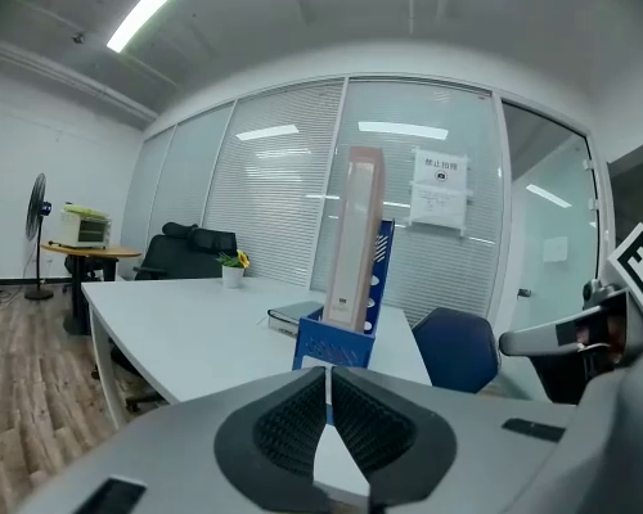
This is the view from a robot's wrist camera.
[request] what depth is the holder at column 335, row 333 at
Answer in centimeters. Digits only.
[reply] 19.0
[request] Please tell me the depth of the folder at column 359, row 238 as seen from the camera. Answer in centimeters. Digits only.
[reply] 19.3
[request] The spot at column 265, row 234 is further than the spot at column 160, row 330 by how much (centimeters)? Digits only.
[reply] 101.9
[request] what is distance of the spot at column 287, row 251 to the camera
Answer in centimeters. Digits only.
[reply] 125.6
